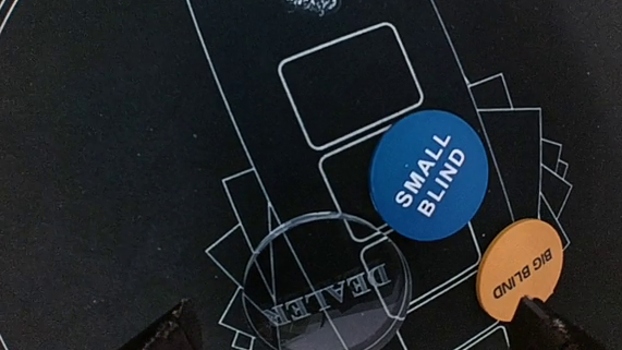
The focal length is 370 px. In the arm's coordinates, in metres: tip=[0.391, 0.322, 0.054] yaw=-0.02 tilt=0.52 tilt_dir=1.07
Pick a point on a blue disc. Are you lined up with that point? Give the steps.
Blue disc: at (429, 170)
Going straight down, the gripper lands at: (334, 286)
Gap right in the picture ~ 0.034 m
Gap up in the picture ~ 0.041 m
Picture right, in the arm's axes = (cos(yaw), sin(yaw)) = (cos(-0.02), sin(-0.02)) = (1.000, -0.020)
Picture up, in the arm's axes = (-sin(yaw), cos(yaw)) = (0.020, 1.000)
Move = gap right * picture right + gap up * picture up = 0.034 * (1.000, -0.020) + 0.041 * (0.020, 1.000) = (0.035, 0.040) m
Goal = tip + move = (0.391, 0.322) + (0.035, 0.040) = (0.426, 0.362) m
Distance to move = sqrt(0.035**2 + 0.040**2) = 0.053 m
Lined up (within 0.02 m)? 0.053 >= 0.02, so no
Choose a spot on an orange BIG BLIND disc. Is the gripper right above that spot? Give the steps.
Orange BIG BLIND disc: at (524, 258)
Going straight down, the gripper lands at: (334, 286)
Gap right in the picture ~ 0.083 m
Gap up in the picture ~ 0.000 m
Picture right, in the arm's axes = (cos(yaw), sin(yaw)) = (cos(-0.02), sin(-0.02)) = (1.000, -0.020)
Picture up, in the arm's axes = (-sin(yaw), cos(yaw)) = (0.020, 1.000)
Move = gap right * picture right + gap up * picture up = 0.083 * (1.000, -0.020) + 0.000 * (0.020, 1.000) = (0.083, -0.002) m
Goal = tip + move = (0.391, 0.322) + (0.083, -0.002) = (0.474, 0.320) m
Distance to move = sqrt(0.083**2 + (-0.002)**2) = 0.083 m
Lined up (within 0.02 m)? 0.083 >= 0.02, so no
